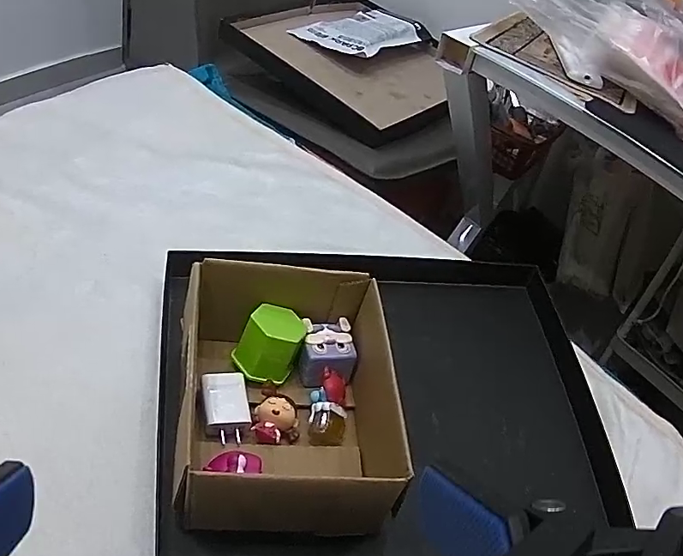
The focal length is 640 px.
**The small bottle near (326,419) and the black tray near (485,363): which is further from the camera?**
black tray

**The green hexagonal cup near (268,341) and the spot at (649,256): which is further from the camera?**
spot at (649,256)

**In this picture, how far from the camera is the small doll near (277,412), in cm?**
49.7

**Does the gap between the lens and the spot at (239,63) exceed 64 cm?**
Yep

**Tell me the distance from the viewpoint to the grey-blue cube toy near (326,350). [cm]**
53.2

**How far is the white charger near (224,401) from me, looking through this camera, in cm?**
49.1

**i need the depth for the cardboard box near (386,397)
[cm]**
47.1

